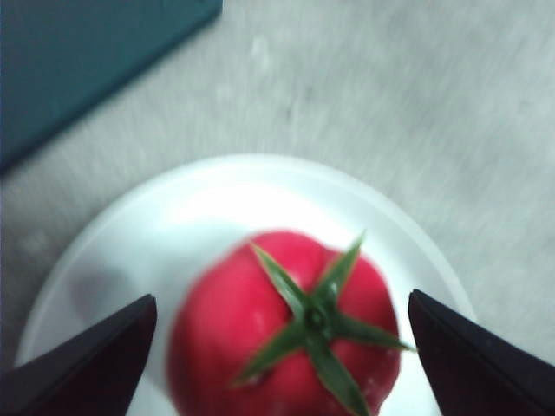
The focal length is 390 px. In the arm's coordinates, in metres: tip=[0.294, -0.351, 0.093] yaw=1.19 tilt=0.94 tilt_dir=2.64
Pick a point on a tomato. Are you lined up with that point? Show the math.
Tomato: pixel (286, 339)
Where the gripper would land if lowered vertically: (287, 303)
Offset right in the image ~ -0.001 m
Offset up in the image ~ -0.012 m
Image right, in the arm's axes = (cos(yaw), sin(yaw)) = (cos(1.19), sin(1.19)) = (0.372, 0.928)
Image up, in the arm's axes = (-sin(yaw), cos(yaw)) = (-0.928, 0.372)
Move = offset right * image right + offset up * image up = -0.001 * (0.372, 0.928) + (-0.012) * (-0.928, 0.372) = (0.011, -0.005) m
Target = tip + move = (0.294, -0.351) + (0.011, -0.005) = (0.305, -0.356) m
Length of the move = sqrt(0.011**2 + (-0.005)**2) = 0.012 m
Lined up (within 0.02 m)? 0.012 < 0.02, so yes
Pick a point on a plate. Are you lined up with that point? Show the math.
Plate: pixel (218, 199)
Where the gripper would land if lowered vertically: (287, 303)
Offset right in the image ~ -0.027 m
Offset up in the image ~ 0.068 m
Image right, in the arm's axes = (cos(yaw), sin(yaw)) = (cos(1.19), sin(1.19)) = (0.372, 0.928)
Image up, in the arm's axes = (-sin(yaw), cos(yaw)) = (-0.928, 0.372)
Move = offset right * image right + offset up * image up = -0.027 * (0.372, 0.928) + 0.068 * (-0.928, 0.372) = (-0.073, 0.000) m
Target = tip + move = (0.294, -0.351) + (-0.073, 0.000) = (0.221, -0.351) m
Length of the move = sqrt((-0.073)**2 + 0.000**2) = 0.073 m
Lined up (within 0.02 m)? 0.073 >= 0.02, so no
